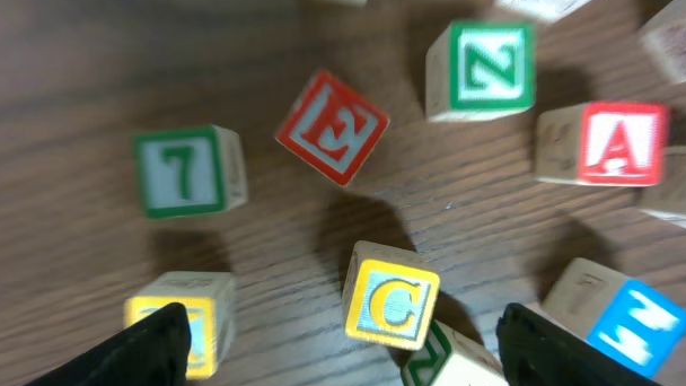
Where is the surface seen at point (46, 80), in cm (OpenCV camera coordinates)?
(-12.4, -4.7, 15.1)

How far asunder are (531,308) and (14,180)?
0.234 meters

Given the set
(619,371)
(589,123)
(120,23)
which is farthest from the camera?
(120,23)

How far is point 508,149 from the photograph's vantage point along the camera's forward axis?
159 millimetres

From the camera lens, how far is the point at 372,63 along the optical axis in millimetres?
155

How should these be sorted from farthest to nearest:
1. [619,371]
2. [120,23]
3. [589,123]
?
[120,23] → [589,123] → [619,371]

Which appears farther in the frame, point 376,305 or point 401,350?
point 401,350

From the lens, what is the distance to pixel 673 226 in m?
0.165

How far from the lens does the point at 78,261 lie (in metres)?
0.157

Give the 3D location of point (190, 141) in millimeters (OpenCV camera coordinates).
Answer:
(-52, -17, 124)

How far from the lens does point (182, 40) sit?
0.496 feet

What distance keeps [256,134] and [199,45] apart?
44 mm

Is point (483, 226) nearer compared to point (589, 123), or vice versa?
point (589, 123)

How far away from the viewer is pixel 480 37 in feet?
0.411

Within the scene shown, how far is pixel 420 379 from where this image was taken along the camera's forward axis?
144 mm

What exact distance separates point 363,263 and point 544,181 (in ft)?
0.290

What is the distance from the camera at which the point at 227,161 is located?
0.432 feet

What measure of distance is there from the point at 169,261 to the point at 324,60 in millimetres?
109

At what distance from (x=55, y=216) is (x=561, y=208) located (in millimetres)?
221

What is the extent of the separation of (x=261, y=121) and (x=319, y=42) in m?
0.041

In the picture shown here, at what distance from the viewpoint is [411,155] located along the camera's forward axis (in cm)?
15.8

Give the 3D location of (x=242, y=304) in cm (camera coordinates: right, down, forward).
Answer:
(-4.4, 4.9, 16.0)

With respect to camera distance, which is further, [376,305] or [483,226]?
[483,226]
